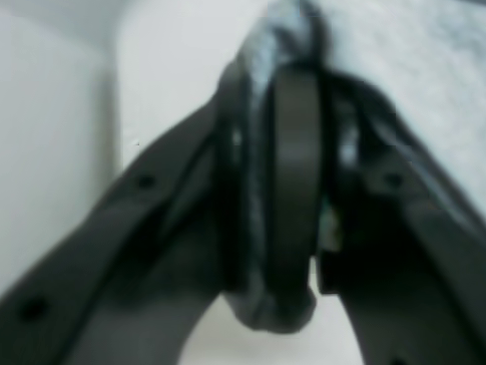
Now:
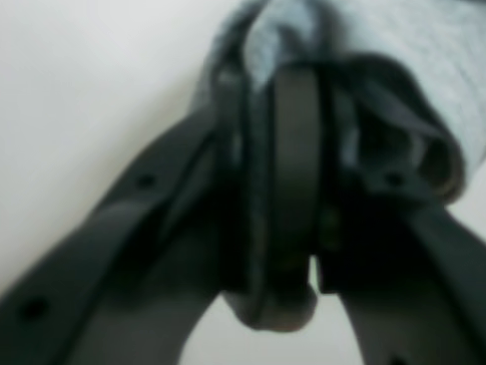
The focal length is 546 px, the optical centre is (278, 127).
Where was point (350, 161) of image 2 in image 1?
on the gripper
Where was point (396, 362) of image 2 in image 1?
on the gripper
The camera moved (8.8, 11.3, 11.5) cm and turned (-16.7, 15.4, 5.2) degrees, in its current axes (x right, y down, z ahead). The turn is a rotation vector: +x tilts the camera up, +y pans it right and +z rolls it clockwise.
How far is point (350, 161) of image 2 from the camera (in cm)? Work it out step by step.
Same point in image 1: it moves with the camera, so can't triangulate
Depth ≈ 9.3 cm
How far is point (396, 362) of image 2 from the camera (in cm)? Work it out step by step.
Same point in image 1: it moves with the camera, so can't triangulate
Depth ≈ 8.5 cm
